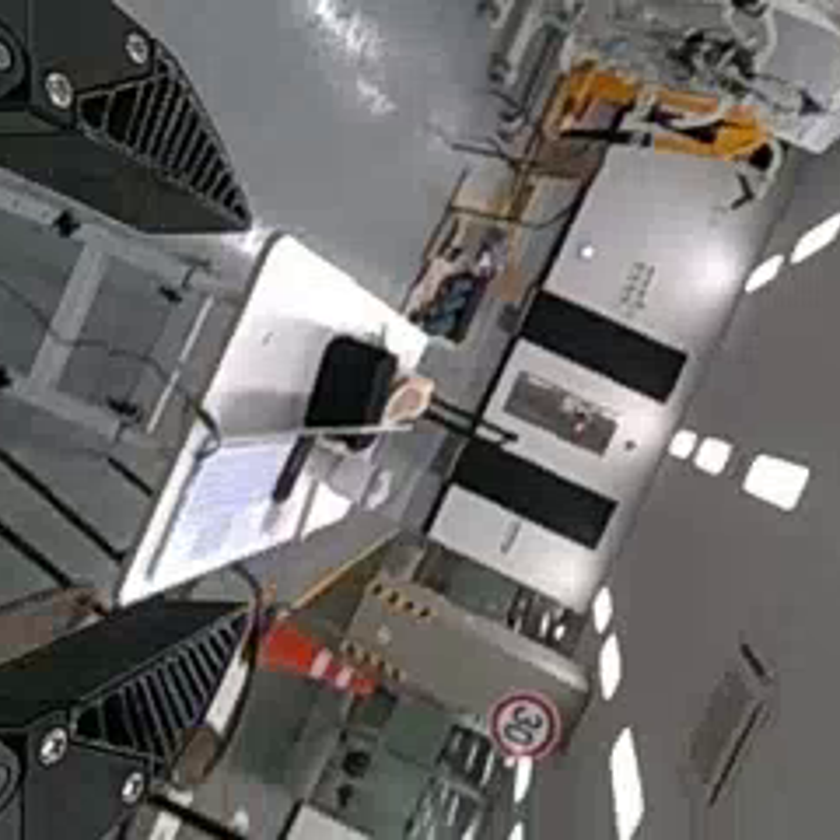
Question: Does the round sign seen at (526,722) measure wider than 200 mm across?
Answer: Yes

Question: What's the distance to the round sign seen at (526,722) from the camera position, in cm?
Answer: About 475.6 cm from the camera.

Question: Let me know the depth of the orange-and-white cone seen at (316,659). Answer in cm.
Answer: The camera is 460.7 cm from the orange-and-white cone seen at (316,659).

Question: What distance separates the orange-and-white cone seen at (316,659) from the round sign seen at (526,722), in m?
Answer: About 1.365 m.

